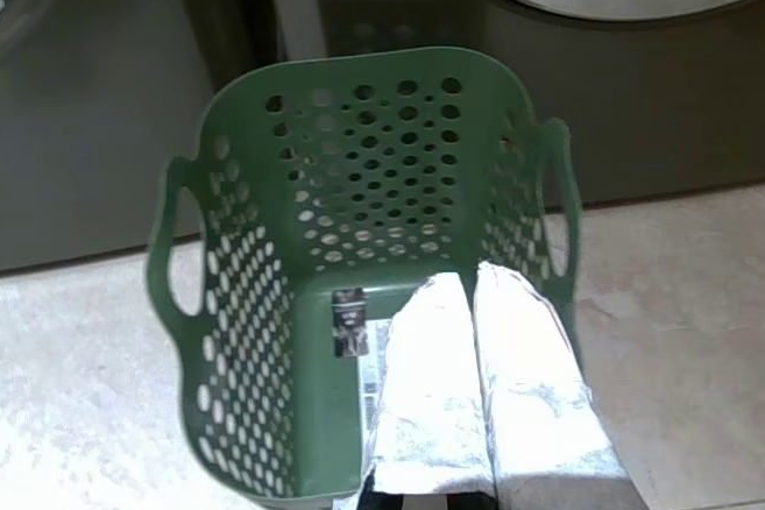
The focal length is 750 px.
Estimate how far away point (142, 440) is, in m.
0.81
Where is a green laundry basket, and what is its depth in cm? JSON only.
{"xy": [372, 168], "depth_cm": 75.4}
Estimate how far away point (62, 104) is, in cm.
70.9
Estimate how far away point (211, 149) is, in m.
0.63
